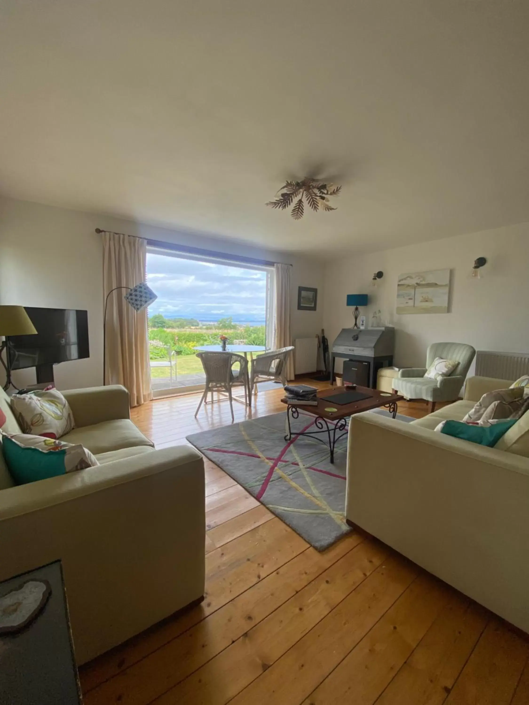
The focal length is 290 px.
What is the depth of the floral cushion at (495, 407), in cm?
163.0
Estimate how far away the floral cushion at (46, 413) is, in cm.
160.4
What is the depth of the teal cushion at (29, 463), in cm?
96.8
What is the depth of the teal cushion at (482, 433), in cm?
123.5
